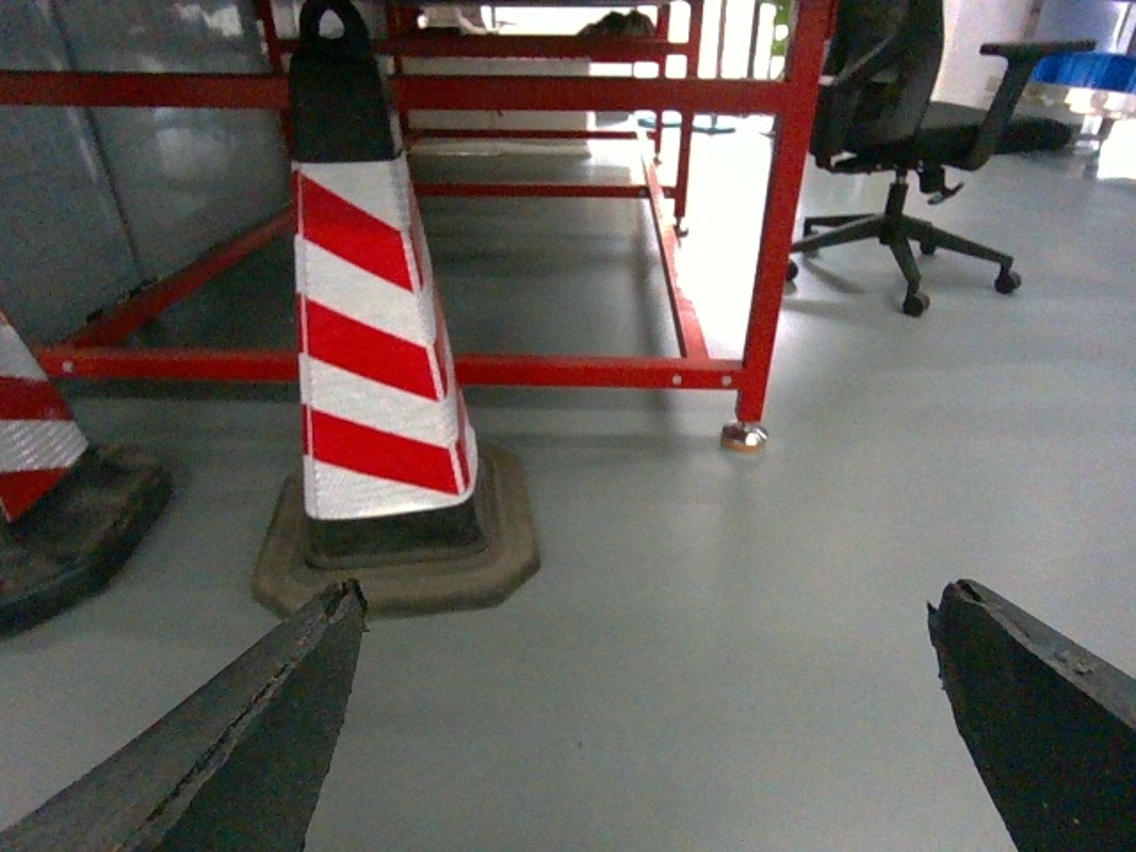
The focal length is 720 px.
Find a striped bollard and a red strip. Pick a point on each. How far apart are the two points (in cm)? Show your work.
Striped bollard: at (396, 506), depth ≈ 88.9 cm
Red strip: at (348, 444), depth ≈ 84.8 cm
Offset across the image ≈ 9.1 cm
Depth offset = 88.9 - 84.8 = 4.1 cm
Distance = √(offset across the image² + depth offset²) = √(9.1² + 4.1²) = 10.0 cm
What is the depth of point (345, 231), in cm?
75.7
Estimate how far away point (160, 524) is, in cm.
103.6
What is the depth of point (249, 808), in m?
0.074
